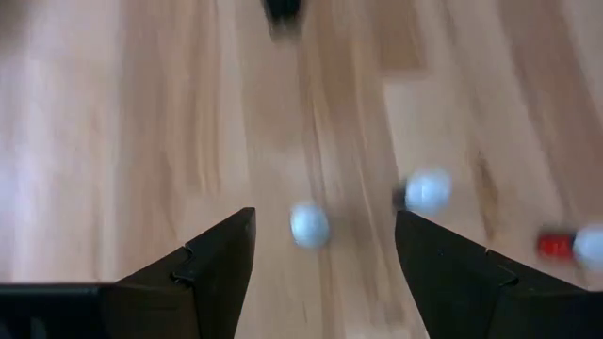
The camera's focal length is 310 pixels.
pixel (345, 56) depth estimate ... 7.7 inches
farther from lens, pixel (576, 298) or pixel (421, 152) ... pixel (421, 152)
viewer distance to pixel (87, 112) ... 7.4 inches
sensor-to-pixel (369, 181) distance ... 7.1 inches
